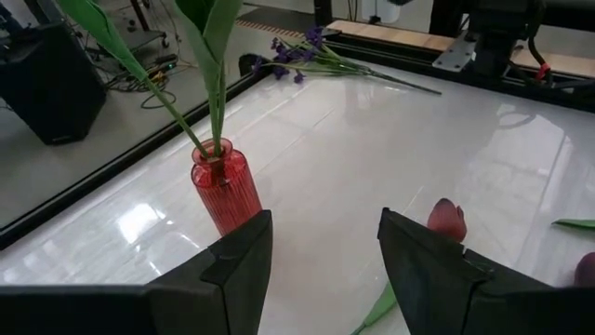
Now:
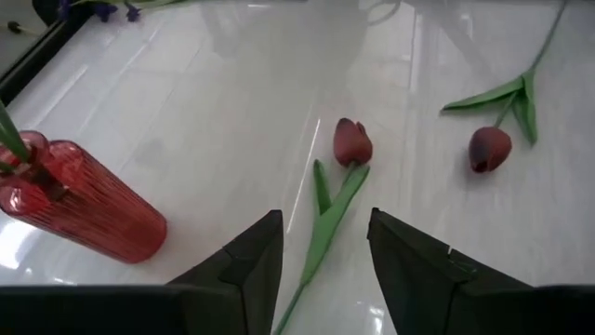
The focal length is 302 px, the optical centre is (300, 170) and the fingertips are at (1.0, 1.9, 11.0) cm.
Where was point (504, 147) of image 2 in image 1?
out of view
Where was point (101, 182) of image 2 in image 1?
[246, 185]
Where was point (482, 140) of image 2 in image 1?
[592, 265]
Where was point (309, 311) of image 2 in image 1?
out of view
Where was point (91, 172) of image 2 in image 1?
[244, 176]
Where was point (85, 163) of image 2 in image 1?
[244, 169]
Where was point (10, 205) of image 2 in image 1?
[196, 178]
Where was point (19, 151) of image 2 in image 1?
[217, 148]
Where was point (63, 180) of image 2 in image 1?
[228, 175]
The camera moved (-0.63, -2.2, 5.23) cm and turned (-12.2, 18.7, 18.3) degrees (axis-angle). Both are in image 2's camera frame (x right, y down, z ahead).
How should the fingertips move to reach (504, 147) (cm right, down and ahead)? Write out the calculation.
Match in image 1: out of view, so can't triangulate
Depth by eye: about 27.2 cm
Right of the camera: about 18.6 cm
Down from the camera: about -2.1 cm
From the fingertips = (right, down, depth) - fingertips = (18.6, -2.1, 27.2) - (1.0, 1.9, 11.0) = (17.6, -4.0, 16.2) cm
Would closing now pinch that exact spot? no
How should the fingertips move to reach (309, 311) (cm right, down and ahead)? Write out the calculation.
Match in image 1: out of view, so can't triangulate
Depth by eye: about 24.2 cm
Right of the camera = (x - centre x) * depth / focal length = (309 - 300) * 24.2 / 302 = 0.7 cm
Down from the camera = (y - centre y) * depth / focal length = (311 - 170) * 24.2 / 302 = 11.3 cm
From the fingertips = (right, down, depth) - fingertips = (0.7, 11.3, 24.2) - (1.0, 1.9, 11.0) = (-0.3, 9.4, 13.2) cm
Would closing now pinch that exact spot? no
